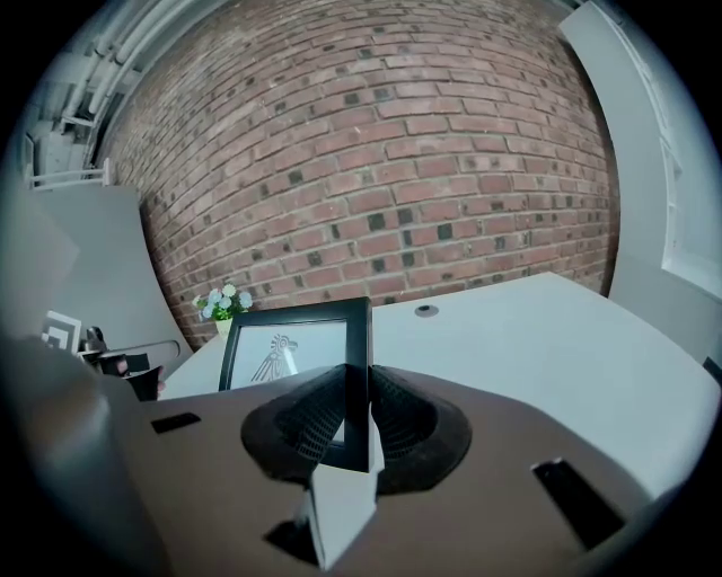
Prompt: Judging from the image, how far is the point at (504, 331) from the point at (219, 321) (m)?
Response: About 0.722 m apart.

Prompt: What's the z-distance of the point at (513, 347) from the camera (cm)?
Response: Estimated at 22.3 cm.

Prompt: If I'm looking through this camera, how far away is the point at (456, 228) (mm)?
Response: 414 mm.

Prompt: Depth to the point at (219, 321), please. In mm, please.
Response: Somewhere near 426 mm.

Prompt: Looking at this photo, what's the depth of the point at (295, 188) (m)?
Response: Roughly 0.409 m.

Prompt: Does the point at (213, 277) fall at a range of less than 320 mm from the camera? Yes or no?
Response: no

